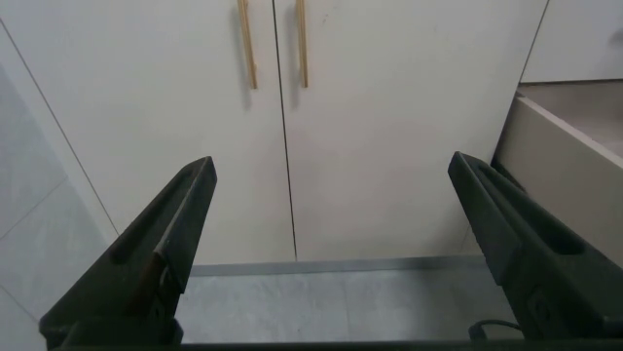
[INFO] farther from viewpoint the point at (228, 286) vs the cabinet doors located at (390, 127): the point at (228, 286)
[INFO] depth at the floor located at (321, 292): 83.5 cm
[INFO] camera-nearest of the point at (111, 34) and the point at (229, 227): the point at (111, 34)
